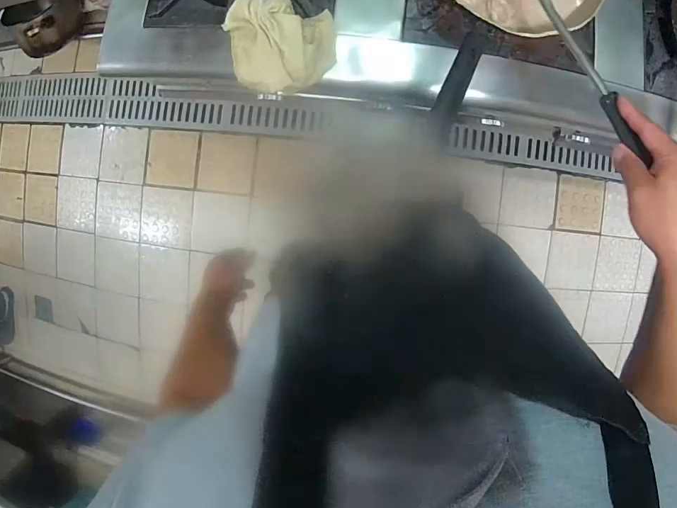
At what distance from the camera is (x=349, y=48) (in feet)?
4.394

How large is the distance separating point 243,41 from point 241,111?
82.4 centimetres

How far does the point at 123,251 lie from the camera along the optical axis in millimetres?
1461

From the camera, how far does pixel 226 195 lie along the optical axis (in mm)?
1401

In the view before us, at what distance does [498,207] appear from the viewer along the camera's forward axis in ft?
4.350

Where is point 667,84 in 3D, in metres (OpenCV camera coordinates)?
(0.545, -0.270, 0.530)

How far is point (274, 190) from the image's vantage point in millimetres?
1368

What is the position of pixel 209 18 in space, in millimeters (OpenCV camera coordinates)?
(-205, -354, 577)

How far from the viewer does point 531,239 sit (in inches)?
52.19

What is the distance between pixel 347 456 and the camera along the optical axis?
184 mm

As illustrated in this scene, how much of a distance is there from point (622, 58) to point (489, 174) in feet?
2.566

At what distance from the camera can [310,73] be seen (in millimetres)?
551

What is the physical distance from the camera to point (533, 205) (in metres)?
1.321

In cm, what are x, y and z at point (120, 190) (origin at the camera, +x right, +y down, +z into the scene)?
(-78.7, -20.8, 141.6)

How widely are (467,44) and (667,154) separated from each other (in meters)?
0.284

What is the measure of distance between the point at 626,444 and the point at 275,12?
0.608 meters
